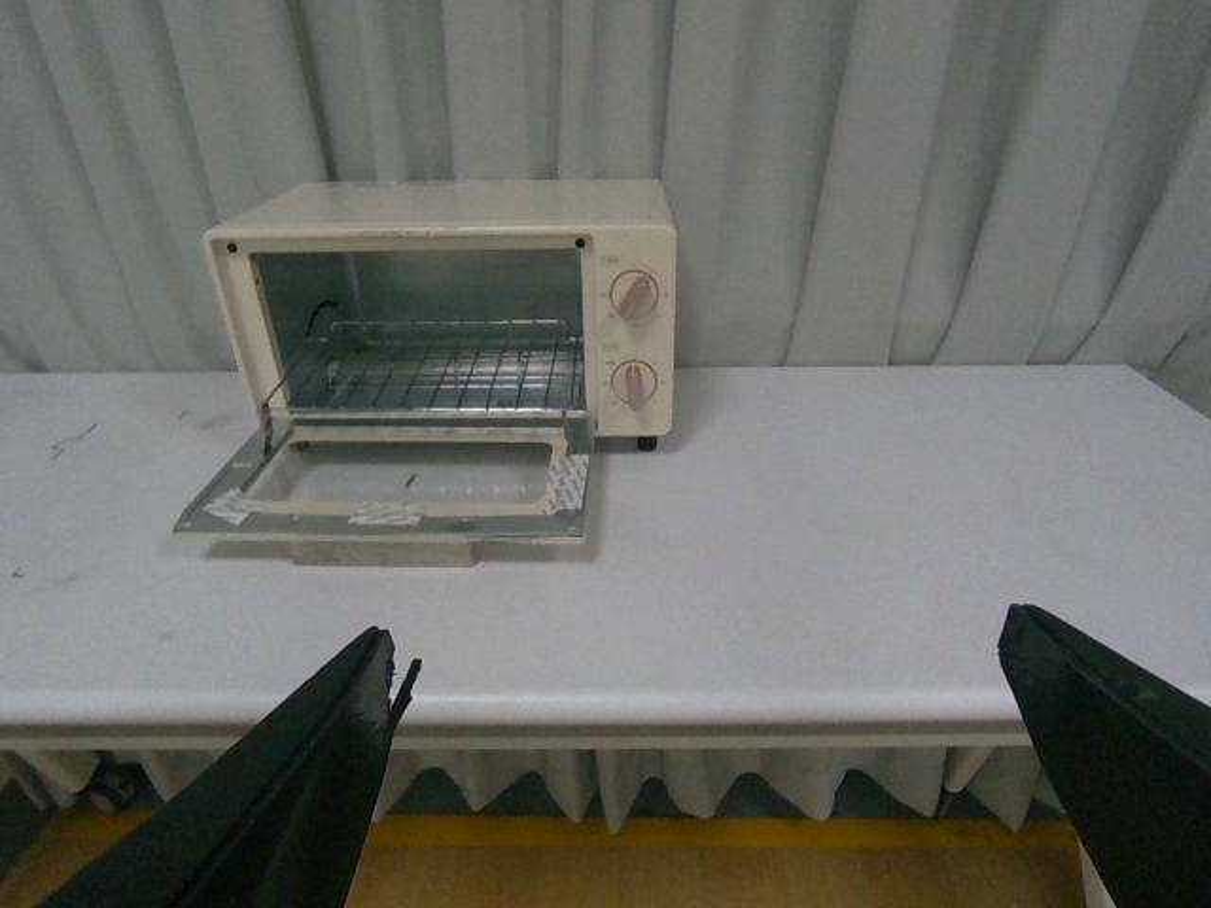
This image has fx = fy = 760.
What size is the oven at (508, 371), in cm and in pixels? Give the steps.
Real span ≈ 35.7 cm
Opposite edges: (241, 371), (672, 371)
Span in pixels = 672 − 241 = 431 px
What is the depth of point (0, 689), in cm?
44.0
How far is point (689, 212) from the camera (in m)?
0.71
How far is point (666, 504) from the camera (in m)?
0.60
